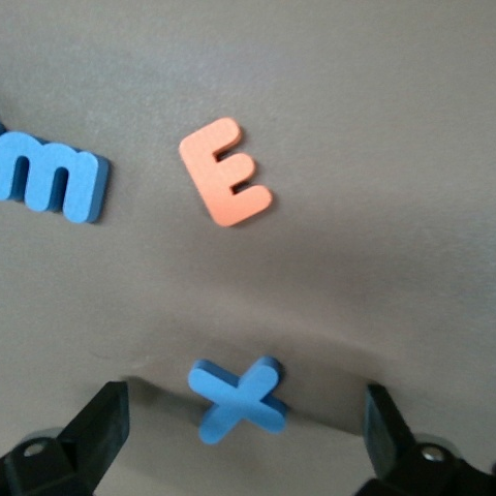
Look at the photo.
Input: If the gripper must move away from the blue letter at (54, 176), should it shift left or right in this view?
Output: right
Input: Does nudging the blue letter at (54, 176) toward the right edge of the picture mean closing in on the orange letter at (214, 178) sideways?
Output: yes
